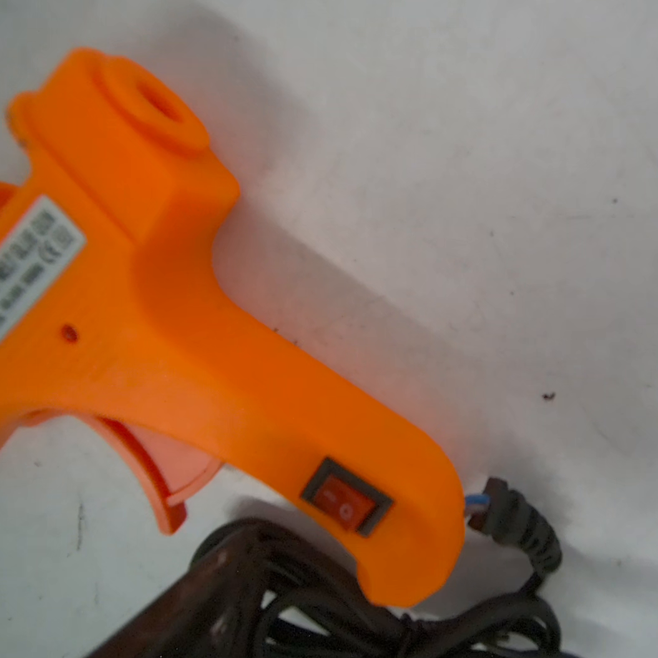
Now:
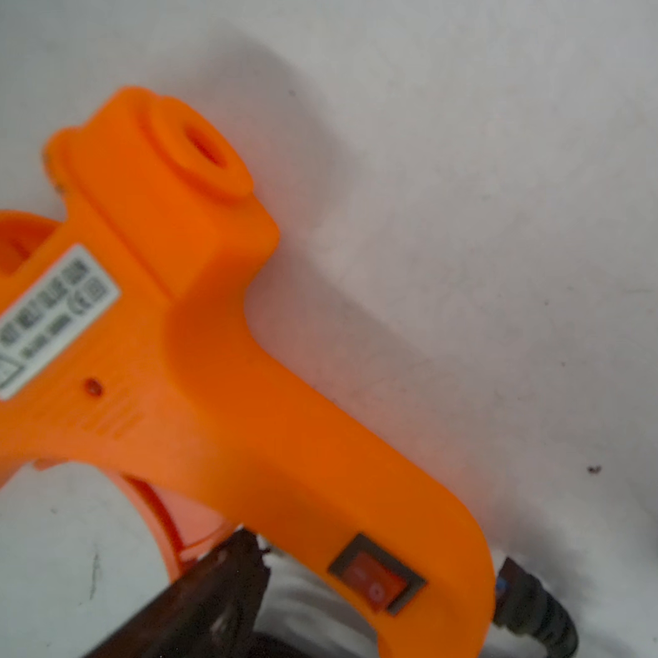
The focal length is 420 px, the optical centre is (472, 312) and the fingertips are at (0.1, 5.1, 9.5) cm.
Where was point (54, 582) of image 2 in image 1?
[42, 534]
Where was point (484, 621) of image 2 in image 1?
[455, 539]
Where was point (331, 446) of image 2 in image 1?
[297, 380]
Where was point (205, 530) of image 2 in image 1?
[188, 475]
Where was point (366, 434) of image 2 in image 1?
[334, 372]
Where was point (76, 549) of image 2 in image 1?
[61, 500]
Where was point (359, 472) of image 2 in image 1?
[325, 403]
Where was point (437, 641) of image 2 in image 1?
[409, 560]
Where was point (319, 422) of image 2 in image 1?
[285, 359]
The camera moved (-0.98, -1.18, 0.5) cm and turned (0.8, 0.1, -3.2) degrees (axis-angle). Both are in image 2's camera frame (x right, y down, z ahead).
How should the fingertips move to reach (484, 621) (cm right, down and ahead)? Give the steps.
In image 1: (455, 539)
Lens distortion: small
With the camera's turn undone = (455, 539) rotated by (-0.8, -0.1, 3.2) degrees = (441, 545)
Shift in y = 545 - 621 = -76 px
Pixels from centre = 545 - 312 = 233 px
Depth = (focal length * move down - pixels from centre * move ahead) / shift = (420 * (-1.18) - 233 * 0.5) / (-76) = (-495.6 - 116.5) / (-76) = -612.1 / (-76) = 8.1 cm
Right of the camera ≈ 0.2 cm
Down from the camera ≈ 5.5 cm
From the fingertips = (right, down, depth) - fingertips = (0.2, 5.5, 8.1) - (0.1, 5.1, 9.5) = (0.1, 0.4, -1.4) cm
Would the fingertips close on that exact spot? yes
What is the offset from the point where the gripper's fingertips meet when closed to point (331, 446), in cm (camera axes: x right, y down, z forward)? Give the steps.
In image 1: (297, 380)
Lens distortion: small
With the camera's turn undone = (297, 380) rotated by (-0.8, -0.1, 3.2) degrees = (292, 376)
Shift in y = 376 - 446 = -70 px
Pixels from centre = 376 - 312 = 64 px
Depth = (focal length * move down - pixels from centre * move ahead) / shift = (420 * (-1.18) - 64 * 0.5) / (-70) = (-495.6 - 32) / (-70) = -527.6 / (-70) = 7.5 cm
Right of the camera ≈ -2.5 cm
Down from the camera ≈ 2.2 cm
From the fingertips = (right, down, depth) - fingertips = (-2.5, 2.2, 7.5) - (0.1, 5.1, 9.5) = (-2.6, -2.9, -2.0) cm
Would the fingertips close on that exact spot? no
